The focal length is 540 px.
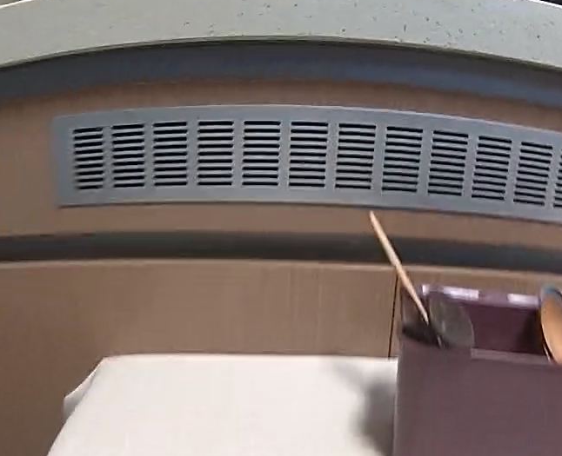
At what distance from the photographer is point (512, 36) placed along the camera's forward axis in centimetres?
36.8

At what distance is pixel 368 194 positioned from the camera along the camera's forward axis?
432mm

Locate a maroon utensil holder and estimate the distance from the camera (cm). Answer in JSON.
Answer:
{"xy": [526, 413], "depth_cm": 28.1}

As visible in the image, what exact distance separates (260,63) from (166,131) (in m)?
0.092

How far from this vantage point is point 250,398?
0.414 metres

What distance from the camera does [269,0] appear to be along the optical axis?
1.238ft

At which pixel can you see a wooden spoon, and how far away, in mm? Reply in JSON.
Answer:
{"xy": [558, 324], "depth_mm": 306}

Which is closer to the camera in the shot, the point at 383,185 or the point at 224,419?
the point at 224,419

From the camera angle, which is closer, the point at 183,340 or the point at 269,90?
the point at 269,90

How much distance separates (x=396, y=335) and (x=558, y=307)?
175 millimetres

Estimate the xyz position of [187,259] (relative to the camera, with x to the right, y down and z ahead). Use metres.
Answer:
(-0.082, 0.025, 0.468)

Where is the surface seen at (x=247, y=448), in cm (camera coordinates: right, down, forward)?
(-2.7, 15.3, 35.3)

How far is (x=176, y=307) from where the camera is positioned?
0.472 m

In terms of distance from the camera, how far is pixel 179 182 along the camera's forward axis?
0.442 metres

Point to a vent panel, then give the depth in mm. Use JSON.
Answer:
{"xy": [374, 168], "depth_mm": 427}

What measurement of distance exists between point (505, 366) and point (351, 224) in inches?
7.72

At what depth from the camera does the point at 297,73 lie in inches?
16.27

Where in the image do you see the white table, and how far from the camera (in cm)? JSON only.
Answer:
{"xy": [218, 444], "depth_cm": 35.7}

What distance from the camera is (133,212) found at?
1.481 feet

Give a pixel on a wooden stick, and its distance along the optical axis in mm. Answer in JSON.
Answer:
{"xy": [399, 269], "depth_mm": 350}

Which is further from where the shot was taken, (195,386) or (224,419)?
(195,386)

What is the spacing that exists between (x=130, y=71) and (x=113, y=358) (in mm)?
256

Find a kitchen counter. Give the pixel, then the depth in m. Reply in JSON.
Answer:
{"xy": [286, 9], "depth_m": 0.378}
